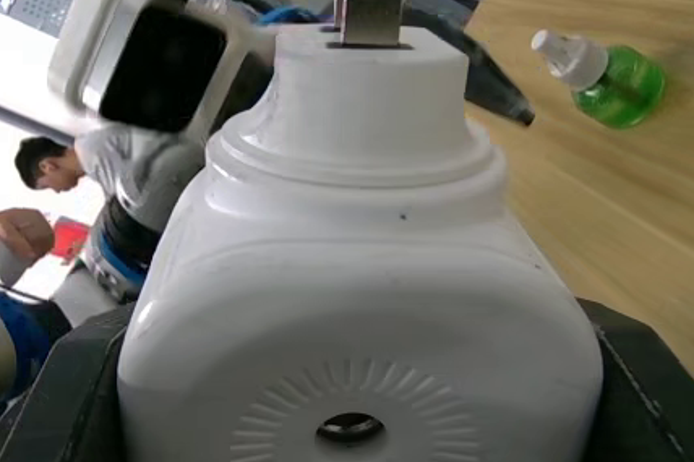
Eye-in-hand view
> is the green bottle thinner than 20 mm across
nope
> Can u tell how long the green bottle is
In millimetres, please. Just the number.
81
